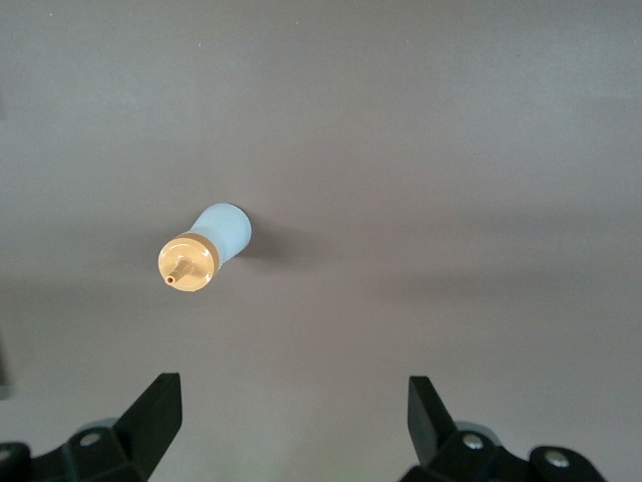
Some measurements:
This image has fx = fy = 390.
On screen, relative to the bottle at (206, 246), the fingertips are lower.
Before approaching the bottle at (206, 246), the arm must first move 9.8 cm to the left and 3.2 cm up.
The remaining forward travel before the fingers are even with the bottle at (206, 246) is 20.8 cm.
